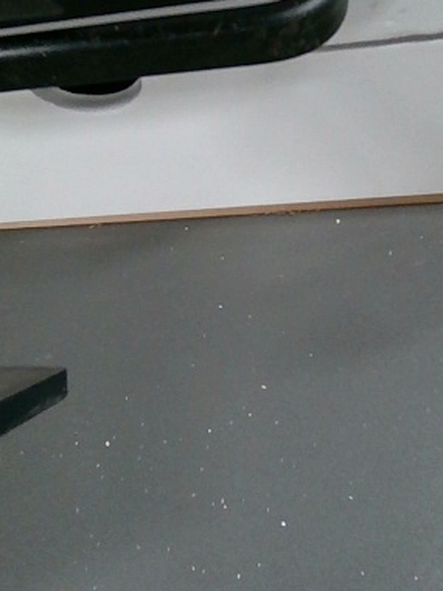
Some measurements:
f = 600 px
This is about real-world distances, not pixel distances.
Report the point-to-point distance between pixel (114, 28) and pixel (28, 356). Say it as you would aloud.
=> twenty centimetres
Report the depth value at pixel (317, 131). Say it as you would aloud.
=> twenty-two centimetres
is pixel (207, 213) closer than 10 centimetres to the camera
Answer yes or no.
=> no
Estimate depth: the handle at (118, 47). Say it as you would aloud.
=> thirteen centimetres
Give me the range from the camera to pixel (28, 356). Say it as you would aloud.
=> thirty centimetres
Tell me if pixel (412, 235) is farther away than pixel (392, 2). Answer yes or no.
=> yes
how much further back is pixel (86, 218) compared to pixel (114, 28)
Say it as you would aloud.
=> seventeen centimetres
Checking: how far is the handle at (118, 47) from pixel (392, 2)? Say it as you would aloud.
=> eight centimetres
